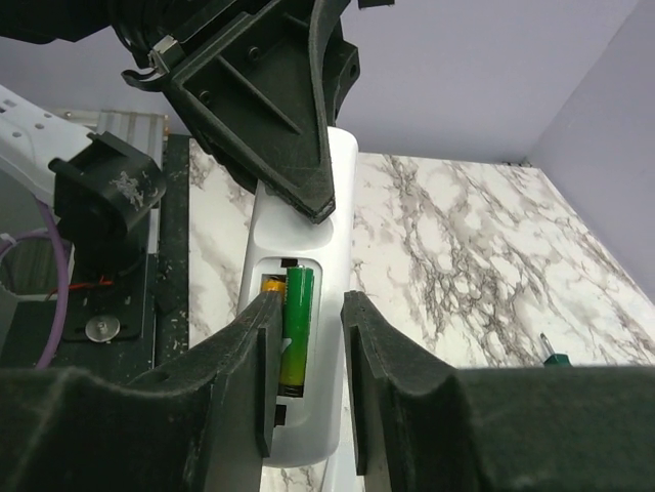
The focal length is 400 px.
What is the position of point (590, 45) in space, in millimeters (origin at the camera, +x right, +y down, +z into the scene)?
(464, -361, 710)

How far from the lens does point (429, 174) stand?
723 mm

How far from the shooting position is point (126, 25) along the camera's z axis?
0.22 meters

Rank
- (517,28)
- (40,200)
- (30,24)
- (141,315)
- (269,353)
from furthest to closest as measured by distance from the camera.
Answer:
(517,28) > (141,315) > (40,200) > (30,24) > (269,353)

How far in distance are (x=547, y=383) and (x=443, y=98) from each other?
0.77 m

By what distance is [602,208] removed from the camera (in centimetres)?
73.4

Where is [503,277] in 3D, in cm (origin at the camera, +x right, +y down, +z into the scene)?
(25.6, 4.3, 59.3)

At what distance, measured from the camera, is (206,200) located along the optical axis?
54.2cm

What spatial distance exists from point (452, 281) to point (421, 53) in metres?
0.37

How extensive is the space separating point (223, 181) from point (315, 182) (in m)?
0.45

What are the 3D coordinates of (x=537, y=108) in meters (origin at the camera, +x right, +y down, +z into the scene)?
(0.414, -0.279, 0.794)

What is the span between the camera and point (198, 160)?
589 millimetres

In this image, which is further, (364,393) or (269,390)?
(269,390)

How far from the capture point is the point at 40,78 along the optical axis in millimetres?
551

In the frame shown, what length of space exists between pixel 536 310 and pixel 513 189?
0.29 m

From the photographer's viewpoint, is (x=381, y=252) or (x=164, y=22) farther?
(x=381, y=252)

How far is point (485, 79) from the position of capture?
71.2 cm

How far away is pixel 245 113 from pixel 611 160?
0.78 metres

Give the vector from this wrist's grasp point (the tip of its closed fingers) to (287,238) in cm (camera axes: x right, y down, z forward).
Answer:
(-1.1, -2.4, 1.2)

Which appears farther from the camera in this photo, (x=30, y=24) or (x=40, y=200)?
(x=40, y=200)

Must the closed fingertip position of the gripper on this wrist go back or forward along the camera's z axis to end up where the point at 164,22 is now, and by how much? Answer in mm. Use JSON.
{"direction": "forward", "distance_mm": 49}

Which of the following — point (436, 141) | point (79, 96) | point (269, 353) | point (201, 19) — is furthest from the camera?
point (436, 141)

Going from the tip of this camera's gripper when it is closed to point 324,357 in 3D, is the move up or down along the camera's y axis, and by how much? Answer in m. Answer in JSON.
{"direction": "down", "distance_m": 0.021}

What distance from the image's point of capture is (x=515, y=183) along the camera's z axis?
78.2 centimetres

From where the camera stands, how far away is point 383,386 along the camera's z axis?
0.06 metres

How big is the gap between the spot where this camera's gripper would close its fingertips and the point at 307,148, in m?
0.06

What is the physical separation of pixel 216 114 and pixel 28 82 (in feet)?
1.83
